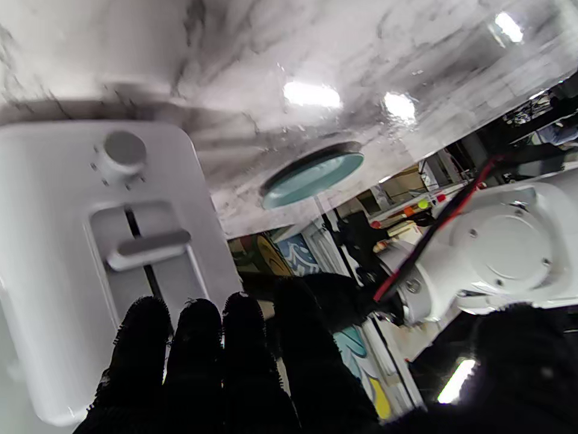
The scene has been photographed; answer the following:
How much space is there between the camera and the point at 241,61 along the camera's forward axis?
0.733 feet

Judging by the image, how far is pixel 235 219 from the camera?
65.2 centimetres

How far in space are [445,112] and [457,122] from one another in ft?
0.407

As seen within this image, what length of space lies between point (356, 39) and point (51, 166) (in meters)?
0.231

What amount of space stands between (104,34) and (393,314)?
30.3 cm

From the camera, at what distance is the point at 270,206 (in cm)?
58.3

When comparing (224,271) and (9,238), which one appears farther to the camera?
(224,271)

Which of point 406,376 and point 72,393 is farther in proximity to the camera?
point 406,376

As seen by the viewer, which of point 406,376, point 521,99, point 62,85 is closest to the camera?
point 62,85

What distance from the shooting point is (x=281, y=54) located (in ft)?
0.776

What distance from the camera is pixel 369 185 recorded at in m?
0.956

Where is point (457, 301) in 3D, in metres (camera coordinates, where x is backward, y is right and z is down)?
(-0.325, 0.157, 0.080)

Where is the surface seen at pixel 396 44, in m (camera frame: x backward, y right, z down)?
(-0.296, 0.092, -0.149)

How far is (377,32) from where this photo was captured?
266mm

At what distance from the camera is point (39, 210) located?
0.157m

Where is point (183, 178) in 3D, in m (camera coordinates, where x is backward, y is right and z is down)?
(-0.214, -0.071, -0.026)

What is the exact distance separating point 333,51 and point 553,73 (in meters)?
0.575

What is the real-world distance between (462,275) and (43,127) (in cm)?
32.5

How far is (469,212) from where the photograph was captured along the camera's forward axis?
0.311 m

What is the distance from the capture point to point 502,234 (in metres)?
0.299

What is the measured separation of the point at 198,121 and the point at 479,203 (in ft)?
0.858

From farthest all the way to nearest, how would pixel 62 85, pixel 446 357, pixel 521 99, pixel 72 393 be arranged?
pixel 446 357
pixel 521 99
pixel 62 85
pixel 72 393
